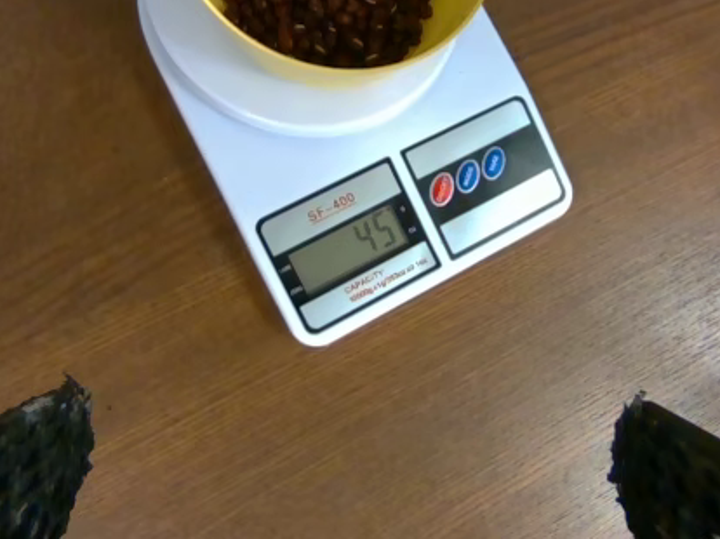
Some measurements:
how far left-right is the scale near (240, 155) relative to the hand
left by 5.2 cm

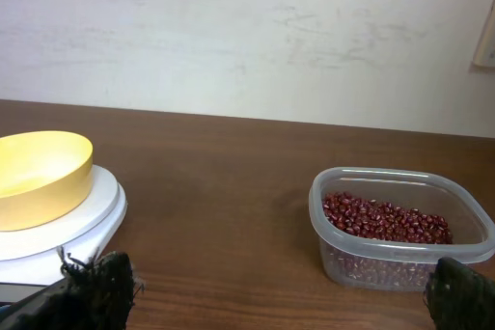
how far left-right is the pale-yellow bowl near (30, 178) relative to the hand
left by 27.0 cm

